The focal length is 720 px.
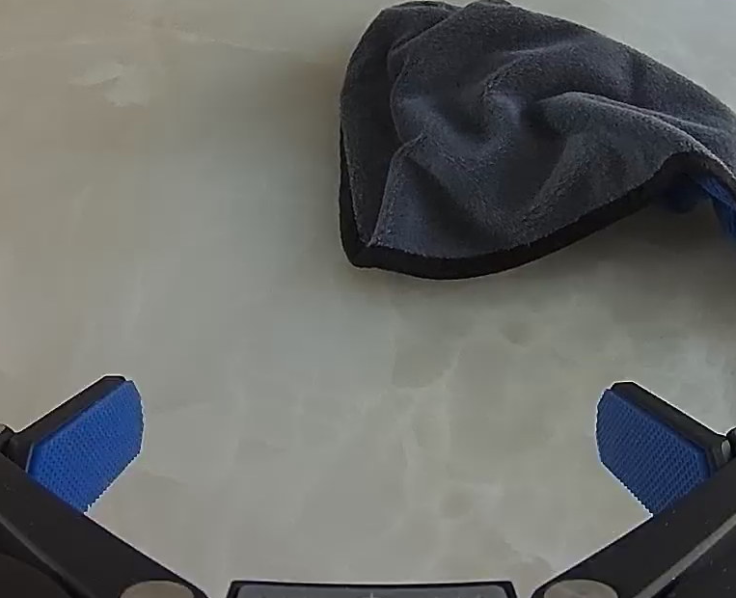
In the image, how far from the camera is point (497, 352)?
0.305m

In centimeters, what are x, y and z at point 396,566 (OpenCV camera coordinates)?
(1.0, 9.9, 25.4)

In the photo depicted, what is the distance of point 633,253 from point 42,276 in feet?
0.958

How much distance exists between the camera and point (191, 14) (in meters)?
0.479

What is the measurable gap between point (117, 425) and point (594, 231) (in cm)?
25.5

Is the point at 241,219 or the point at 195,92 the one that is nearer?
the point at 241,219

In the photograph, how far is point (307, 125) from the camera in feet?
1.307

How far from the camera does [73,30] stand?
1.573ft

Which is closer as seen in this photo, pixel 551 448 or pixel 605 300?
pixel 551 448

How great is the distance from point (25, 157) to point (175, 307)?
162mm

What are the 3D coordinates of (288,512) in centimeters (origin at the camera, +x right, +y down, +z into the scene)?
(-3.0, 8.2, 26.9)

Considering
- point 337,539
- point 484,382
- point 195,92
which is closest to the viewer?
point 337,539

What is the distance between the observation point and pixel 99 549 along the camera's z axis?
72 millimetres

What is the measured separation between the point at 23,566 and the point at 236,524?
21.1 centimetres

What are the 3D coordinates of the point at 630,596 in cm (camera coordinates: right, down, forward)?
(2.6, 3.0, 6.4)

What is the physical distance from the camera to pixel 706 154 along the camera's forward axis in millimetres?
285

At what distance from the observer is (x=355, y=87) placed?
0.387 meters

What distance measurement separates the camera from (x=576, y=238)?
12.67 inches

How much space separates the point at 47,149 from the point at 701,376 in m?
0.375

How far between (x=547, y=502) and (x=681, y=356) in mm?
92

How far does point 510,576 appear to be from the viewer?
0.818ft

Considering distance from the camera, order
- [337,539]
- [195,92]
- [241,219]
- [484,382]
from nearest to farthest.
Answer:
1. [337,539]
2. [484,382]
3. [241,219]
4. [195,92]

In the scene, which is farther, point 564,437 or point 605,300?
point 605,300
